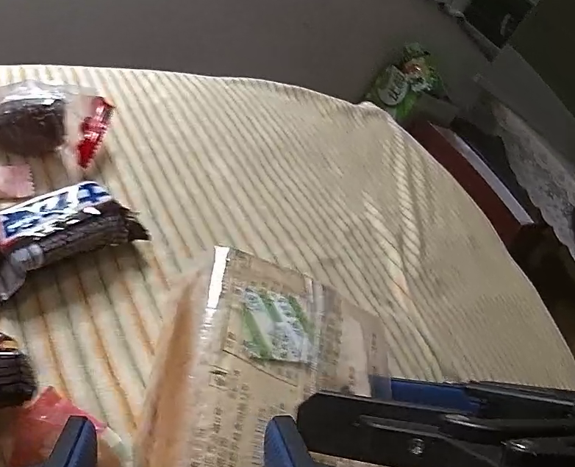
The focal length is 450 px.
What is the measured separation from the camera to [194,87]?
13.49 inches

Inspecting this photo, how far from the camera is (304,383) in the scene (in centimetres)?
14.2

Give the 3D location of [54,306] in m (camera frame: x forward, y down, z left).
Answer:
(0.156, 0.027, 0.089)

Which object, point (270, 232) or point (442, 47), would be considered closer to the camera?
point (270, 232)

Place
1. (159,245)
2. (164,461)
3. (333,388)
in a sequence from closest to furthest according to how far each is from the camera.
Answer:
(164,461)
(333,388)
(159,245)

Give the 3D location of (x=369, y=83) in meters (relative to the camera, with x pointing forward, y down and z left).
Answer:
(0.979, -0.338, -0.195)

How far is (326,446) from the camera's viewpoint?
12.0 centimetres

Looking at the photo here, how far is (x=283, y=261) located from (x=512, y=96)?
1287 millimetres

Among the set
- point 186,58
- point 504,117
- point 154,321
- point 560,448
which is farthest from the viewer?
point 504,117

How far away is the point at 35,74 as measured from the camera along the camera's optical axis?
264 millimetres

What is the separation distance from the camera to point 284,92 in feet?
1.364

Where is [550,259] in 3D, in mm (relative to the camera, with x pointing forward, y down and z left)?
(1557, 51, -1035)

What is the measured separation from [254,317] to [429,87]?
914 mm

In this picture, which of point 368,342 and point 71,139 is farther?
point 71,139

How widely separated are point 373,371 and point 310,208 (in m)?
0.142

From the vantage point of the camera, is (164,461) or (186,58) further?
(186,58)

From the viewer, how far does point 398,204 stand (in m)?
0.365

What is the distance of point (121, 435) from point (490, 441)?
0.114 meters

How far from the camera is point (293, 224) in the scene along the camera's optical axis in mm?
266

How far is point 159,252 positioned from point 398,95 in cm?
87.7

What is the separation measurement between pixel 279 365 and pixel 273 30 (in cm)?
72.1

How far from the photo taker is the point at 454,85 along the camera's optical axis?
1.161m

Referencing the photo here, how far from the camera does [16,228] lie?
0.489ft
